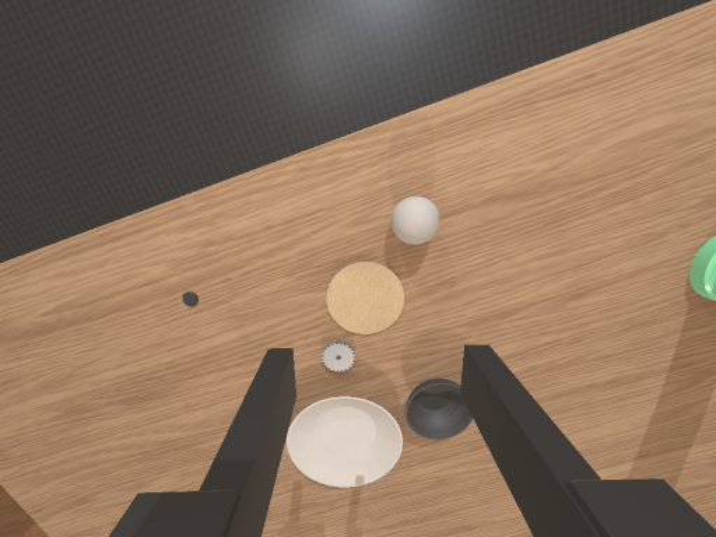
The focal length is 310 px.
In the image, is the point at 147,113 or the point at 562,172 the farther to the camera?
the point at 147,113

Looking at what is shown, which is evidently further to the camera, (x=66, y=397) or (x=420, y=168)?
(x=66, y=397)

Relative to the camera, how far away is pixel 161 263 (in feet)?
1.224

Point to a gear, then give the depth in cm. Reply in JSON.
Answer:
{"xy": [334, 353], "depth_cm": 40.2}

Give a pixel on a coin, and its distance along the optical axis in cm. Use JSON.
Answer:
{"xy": [190, 299], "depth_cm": 38.5}

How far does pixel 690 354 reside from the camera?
0.417 meters

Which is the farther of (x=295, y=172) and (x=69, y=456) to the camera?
(x=69, y=456)

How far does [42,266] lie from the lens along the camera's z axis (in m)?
0.373

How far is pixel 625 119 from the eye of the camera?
0.329 meters

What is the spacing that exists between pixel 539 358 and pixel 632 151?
0.869 feet

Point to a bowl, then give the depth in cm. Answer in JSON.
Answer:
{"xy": [437, 410], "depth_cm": 43.7}

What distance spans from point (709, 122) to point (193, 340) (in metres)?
0.639

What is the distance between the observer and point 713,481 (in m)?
0.488

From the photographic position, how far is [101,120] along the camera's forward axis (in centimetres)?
100.7

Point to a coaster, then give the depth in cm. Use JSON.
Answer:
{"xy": [365, 297], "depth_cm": 38.4}

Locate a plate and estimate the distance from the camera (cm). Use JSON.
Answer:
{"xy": [344, 441], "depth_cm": 45.2}

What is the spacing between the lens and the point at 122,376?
1.381 ft

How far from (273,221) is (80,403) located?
38.2 centimetres

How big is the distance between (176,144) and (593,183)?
1141mm

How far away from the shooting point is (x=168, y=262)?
14.67 inches

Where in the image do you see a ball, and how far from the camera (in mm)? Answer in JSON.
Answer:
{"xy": [416, 220], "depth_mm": 309}

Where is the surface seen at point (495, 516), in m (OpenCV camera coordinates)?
(0.223, 0.402, 0.507)

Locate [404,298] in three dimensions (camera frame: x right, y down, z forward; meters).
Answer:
(0.058, 0.037, 0.389)
